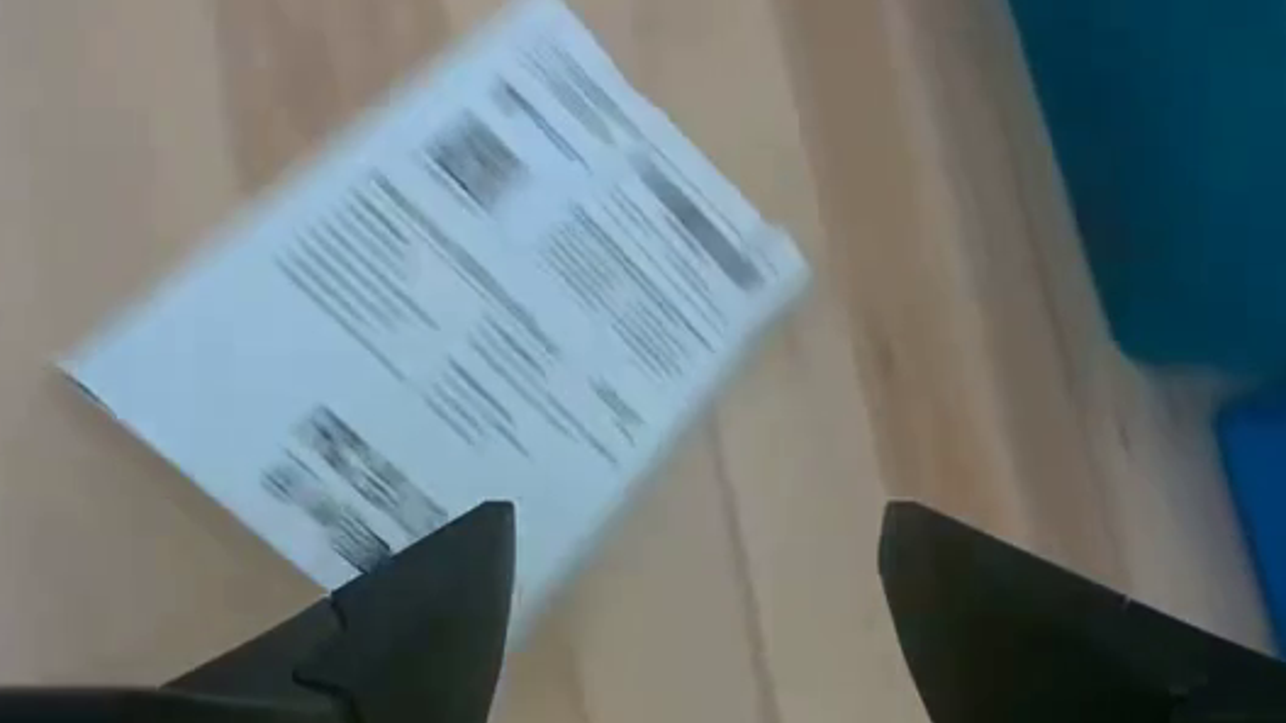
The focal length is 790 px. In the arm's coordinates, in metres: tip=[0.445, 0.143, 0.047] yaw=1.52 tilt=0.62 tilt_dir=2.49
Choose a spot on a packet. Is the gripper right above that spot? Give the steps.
Packet: at (442, 295)
Going straight down, the gripper lands at: (603, 524)
Gap right in the picture ≈ -0.031 m
Gap up in the picture ≈ 0.039 m
Picture right, in the arm's axes = (cos(yaw), sin(yaw)) = (cos(1.52), sin(1.52)) = (0.051, 0.999)
Picture up, in the arm's axes = (-sin(yaw), cos(yaw)) = (-0.999, 0.051)
Move = gap right · picture right + gap up · picture up = -0.031 · (0.051, 0.999) + 0.039 · (-0.999, 0.051) = (-0.041, -0.029) m
Target = tip + move = (0.445, 0.143) + (-0.041, -0.029) = (0.404, 0.114) m
Length of the move = √((-0.041)² + (-0.029)²) = 0.050 m
Lined up (within 0.02 m)? 0.050 ≥ 0.02, so no
